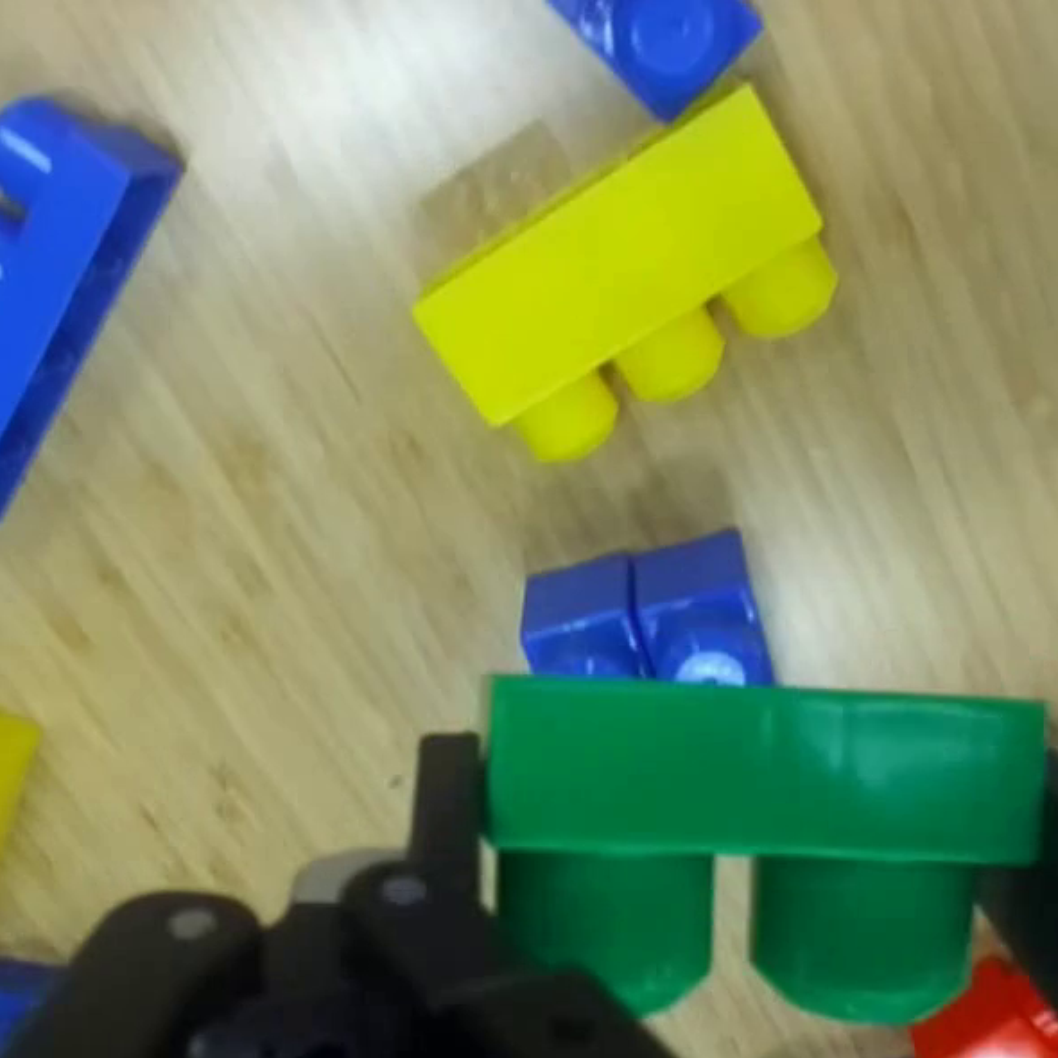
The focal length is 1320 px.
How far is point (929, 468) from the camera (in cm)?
36.7
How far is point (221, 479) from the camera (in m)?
0.387
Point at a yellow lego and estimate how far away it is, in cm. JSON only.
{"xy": [693, 226], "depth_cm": 31.3}
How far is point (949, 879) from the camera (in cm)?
15.1
